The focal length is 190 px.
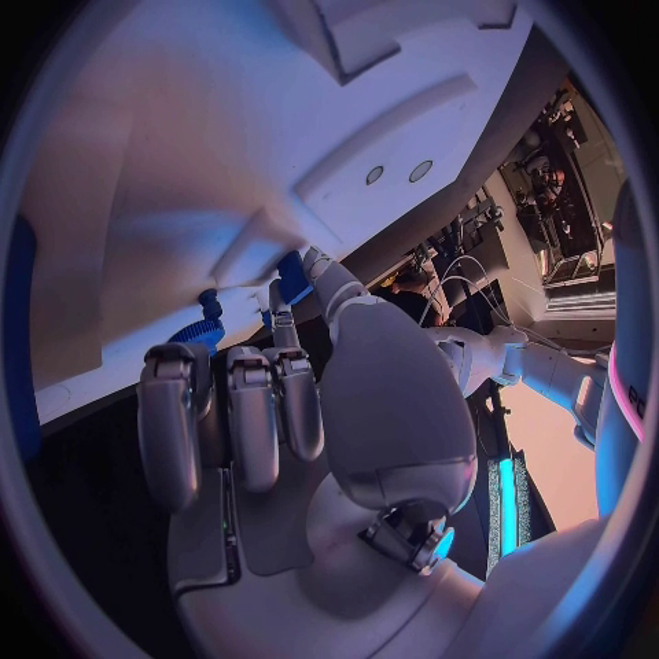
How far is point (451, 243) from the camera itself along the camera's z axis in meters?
0.62

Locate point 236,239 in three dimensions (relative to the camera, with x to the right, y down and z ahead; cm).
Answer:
(-4.7, -3.9, 8.9)

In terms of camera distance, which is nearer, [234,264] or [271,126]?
[271,126]

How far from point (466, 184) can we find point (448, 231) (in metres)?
0.51

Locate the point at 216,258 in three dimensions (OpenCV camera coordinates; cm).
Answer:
(-6.1, -3.2, 9.1)

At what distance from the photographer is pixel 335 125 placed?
58mm

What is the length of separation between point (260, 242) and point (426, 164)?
12.5 centimetres

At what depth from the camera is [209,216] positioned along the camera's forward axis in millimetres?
64

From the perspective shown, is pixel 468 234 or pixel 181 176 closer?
pixel 181 176

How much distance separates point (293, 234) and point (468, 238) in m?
1.56

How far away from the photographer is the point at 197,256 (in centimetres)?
7.9

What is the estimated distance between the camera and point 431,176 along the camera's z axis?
12.6 cm

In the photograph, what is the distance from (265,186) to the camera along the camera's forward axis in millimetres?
71

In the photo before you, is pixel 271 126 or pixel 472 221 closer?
pixel 271 126

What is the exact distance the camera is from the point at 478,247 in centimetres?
101.6

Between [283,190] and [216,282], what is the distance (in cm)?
6.0

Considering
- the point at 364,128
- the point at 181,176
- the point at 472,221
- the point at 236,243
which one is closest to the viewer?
the point at 181,176

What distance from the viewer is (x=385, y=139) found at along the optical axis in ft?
0.23

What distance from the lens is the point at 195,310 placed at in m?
0.12

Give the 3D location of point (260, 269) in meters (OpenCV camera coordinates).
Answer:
(-0.044, -0.033, 0.120)

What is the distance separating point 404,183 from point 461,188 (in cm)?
23.6

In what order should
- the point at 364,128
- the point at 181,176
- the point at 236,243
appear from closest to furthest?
the point at 181,176, the point at 364,128, the point at 236,243

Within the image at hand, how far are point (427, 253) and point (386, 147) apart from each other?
4.643 ft
